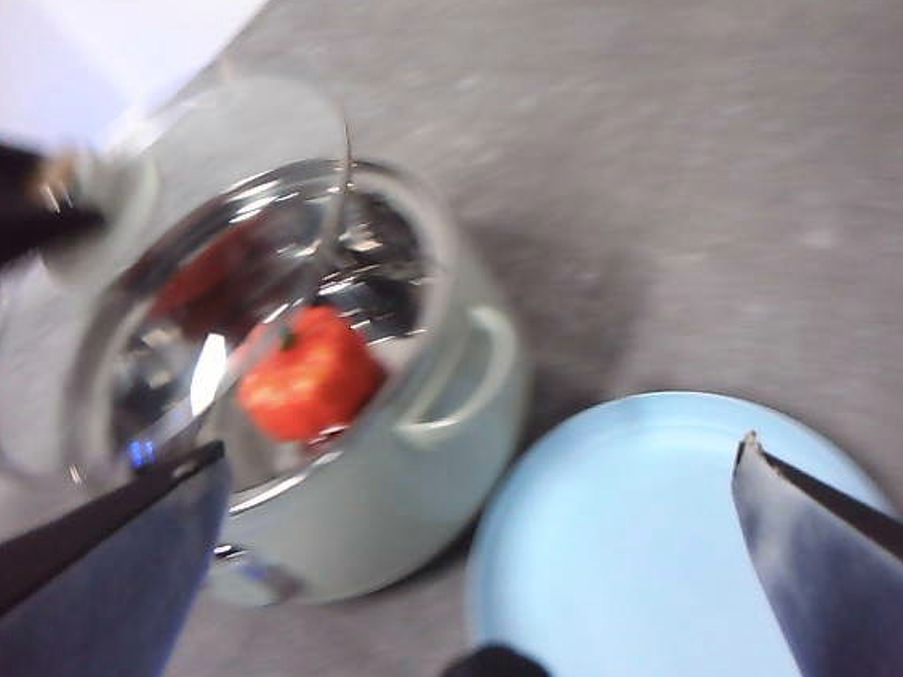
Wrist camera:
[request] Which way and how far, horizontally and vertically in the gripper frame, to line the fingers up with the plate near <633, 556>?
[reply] right: 0.076 metres, down: 0.173 metres
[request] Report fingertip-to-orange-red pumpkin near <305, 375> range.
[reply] 0.265 metres
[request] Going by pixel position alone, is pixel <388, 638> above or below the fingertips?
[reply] below
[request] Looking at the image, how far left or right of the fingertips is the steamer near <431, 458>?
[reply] left: 0.025 metres
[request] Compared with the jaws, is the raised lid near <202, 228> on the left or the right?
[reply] left
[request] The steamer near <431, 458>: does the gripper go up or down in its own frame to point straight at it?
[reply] down
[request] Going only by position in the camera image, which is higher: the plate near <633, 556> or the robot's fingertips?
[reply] the robot's fingertips
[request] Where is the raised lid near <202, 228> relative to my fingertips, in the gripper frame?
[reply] left: 0.171 metres, down: 0.034 metres, forward: 0.316 metres
